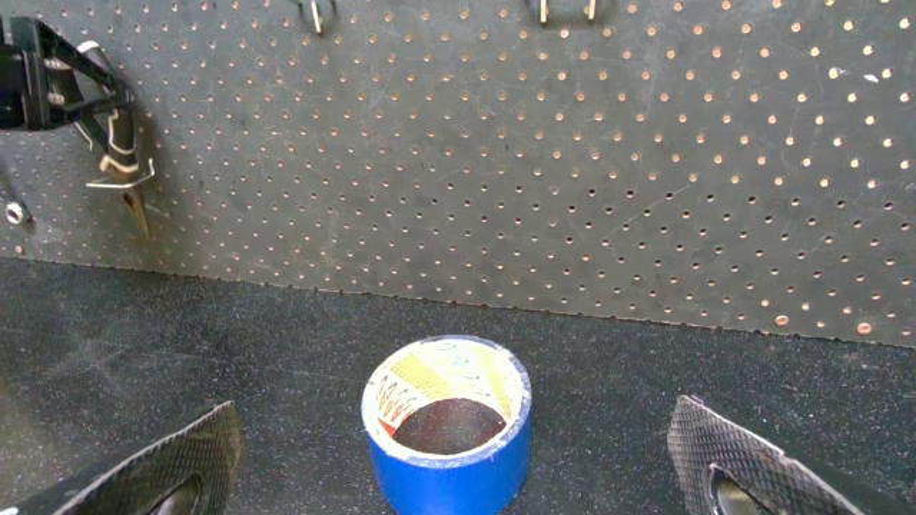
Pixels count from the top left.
What vertical correction in the tool frame aligns the tool tip with the blue tape roll located at 447,428?

15.2 centimetres down

What lateral offset do the fingertips have to make up to be aligned with the blue tape roll located at 447,428?

0.8 centimetres left

Approach-axis distance from fingertips to the blue tape roll located at 447,428, please.

approximately 13.1 centimetres

